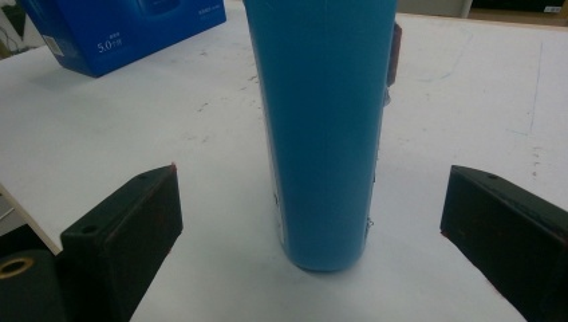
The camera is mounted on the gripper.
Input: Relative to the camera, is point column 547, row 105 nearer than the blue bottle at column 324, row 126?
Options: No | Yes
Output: No
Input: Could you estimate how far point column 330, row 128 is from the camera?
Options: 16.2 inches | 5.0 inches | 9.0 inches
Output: 5.0 inches
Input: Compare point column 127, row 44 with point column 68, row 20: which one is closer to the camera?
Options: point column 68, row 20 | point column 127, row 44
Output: point column 68, row 20
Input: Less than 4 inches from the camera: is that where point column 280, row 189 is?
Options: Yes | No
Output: No
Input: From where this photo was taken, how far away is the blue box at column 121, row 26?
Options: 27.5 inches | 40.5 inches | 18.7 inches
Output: 18.7 inches
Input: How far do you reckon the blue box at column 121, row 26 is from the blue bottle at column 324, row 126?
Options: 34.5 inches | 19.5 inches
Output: 19.5 inches
